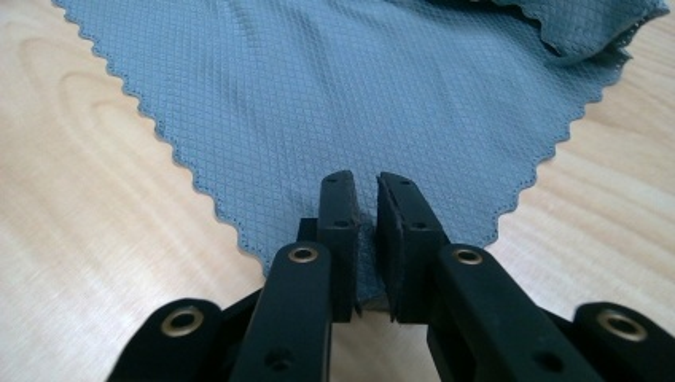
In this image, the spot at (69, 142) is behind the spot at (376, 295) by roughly 3.5 cm.
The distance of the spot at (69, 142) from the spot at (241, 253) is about 7.8 cm.
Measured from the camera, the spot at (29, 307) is 10.0 cm away.
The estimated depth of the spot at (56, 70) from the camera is 13.9 cm.
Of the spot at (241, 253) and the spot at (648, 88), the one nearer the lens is the spot at (241, 253).
